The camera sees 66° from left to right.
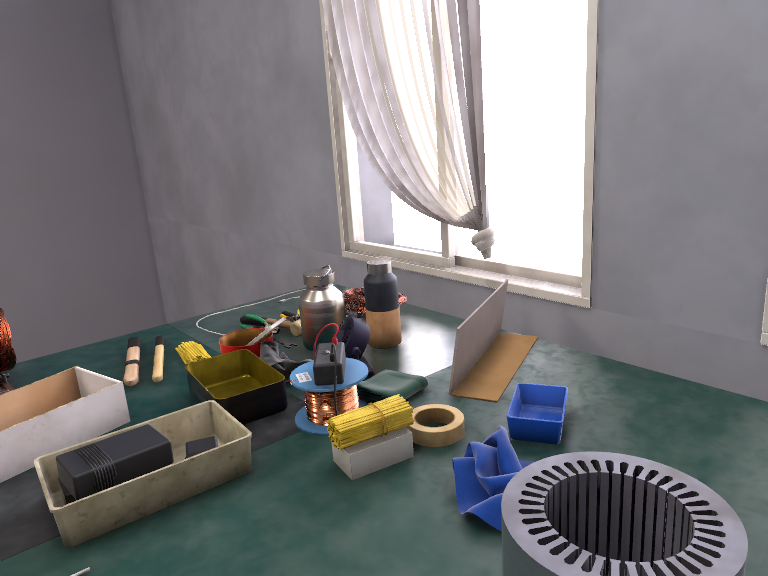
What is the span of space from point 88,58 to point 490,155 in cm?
219.5

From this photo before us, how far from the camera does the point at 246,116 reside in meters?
2.200

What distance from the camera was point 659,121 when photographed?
41.51 inches

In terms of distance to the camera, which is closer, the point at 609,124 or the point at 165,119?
the point at 609,124

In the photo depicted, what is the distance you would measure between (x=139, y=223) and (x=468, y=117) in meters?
2.524

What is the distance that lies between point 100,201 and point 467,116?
8.183ft

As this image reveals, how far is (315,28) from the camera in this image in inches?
69.31

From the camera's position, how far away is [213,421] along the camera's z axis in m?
0.941

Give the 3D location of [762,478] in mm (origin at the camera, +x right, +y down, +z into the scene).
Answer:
(478, 241, 747)

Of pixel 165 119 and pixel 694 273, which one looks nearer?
pixel 694 273

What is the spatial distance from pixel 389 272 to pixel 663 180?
1.796 ft

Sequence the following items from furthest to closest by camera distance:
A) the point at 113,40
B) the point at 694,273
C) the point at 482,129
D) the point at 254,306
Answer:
the point at 113,40
the point at 254,306
the point at 482,129
the point at 694,273

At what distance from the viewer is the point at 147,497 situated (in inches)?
29.59

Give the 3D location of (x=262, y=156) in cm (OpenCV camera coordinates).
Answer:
(-44.7, -48.4, 217.5)

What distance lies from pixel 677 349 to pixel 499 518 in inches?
24.67

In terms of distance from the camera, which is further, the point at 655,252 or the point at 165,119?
the point at 165,119

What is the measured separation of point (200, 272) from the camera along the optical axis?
2.900m

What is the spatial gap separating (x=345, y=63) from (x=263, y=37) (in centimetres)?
55.0

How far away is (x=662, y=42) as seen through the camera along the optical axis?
3.349 feet

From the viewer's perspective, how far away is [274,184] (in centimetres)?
215.3

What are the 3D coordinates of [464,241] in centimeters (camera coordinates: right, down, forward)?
(31.5, -18.2, 231.4)

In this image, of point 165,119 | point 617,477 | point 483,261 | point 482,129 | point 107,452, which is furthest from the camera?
point 165,119

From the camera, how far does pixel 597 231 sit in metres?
1.197
